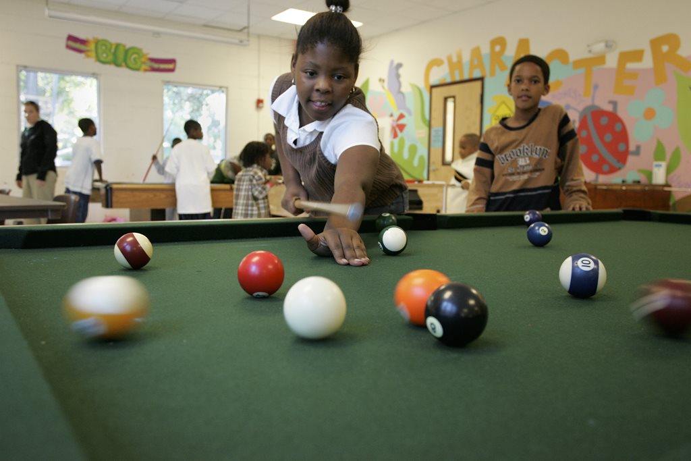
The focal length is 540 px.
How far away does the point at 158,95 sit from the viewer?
8914mm

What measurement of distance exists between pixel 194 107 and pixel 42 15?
257 centimetres

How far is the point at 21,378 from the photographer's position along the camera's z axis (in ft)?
1.93

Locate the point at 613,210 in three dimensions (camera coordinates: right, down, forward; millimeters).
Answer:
(1640, -120, 3303)

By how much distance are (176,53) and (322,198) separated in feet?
25.0

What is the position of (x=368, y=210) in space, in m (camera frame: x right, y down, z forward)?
(0.12, -0.10, 2.77)

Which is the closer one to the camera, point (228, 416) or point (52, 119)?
point (228, 416)

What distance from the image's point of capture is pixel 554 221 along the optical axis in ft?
9.68

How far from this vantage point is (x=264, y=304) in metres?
1.13

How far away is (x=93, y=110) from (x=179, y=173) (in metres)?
3.69

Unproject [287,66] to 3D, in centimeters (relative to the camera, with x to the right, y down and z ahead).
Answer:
(-110, -314, 1033)

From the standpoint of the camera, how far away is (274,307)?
111 cm

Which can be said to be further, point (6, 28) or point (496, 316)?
point (6, 28)

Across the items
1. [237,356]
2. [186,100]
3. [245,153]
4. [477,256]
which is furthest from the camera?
[186,100]

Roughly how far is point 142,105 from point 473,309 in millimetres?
8916

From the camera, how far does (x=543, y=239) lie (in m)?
2.08

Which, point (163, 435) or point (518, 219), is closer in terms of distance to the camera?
point (163, 435)

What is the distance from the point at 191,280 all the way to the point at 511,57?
22.7ft

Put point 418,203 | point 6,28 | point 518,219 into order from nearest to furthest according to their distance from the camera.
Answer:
1. point 518,219
2. point 418,203
3. point 6,28

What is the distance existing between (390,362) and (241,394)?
0.77ft

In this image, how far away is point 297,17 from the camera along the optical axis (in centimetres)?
848

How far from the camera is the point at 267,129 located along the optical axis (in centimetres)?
1030

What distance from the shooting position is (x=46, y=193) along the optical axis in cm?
635
